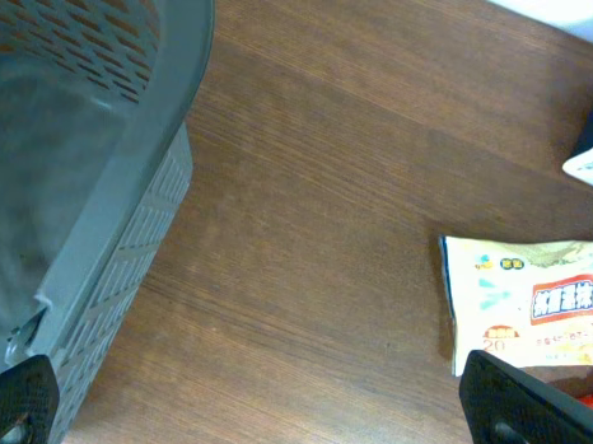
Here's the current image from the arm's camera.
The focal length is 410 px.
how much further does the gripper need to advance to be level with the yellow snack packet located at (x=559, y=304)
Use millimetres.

247 millimetres.

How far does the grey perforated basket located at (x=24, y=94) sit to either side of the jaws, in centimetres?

23.4 centimetres left.

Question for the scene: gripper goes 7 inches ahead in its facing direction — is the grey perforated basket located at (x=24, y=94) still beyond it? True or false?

True.

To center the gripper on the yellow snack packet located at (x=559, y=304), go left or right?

Right.

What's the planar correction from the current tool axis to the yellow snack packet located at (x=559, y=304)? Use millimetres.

281 millimetres right and 162 millimetres down.

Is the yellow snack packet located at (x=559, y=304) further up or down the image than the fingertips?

Up.

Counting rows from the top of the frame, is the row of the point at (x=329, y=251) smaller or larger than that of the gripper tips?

Smaller.

